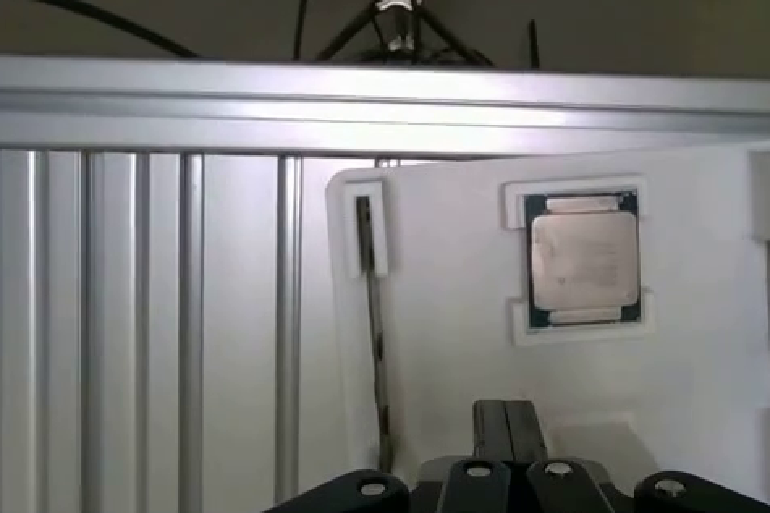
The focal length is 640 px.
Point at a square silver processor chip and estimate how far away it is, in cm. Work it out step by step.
Position in the image: (583, 238)
Opposite edges: (583, 198), (586, 321)
Span in the image = √((586 − 583)² + (321 − 198)²) = 123 px
Real span ≈ 4.8 cm
Distance = focal length × real span / span in the image = 640 × 4.8 / 123 = 25.0 cm
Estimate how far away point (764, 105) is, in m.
0.27
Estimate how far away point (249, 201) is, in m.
0.26
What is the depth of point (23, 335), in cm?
25.2
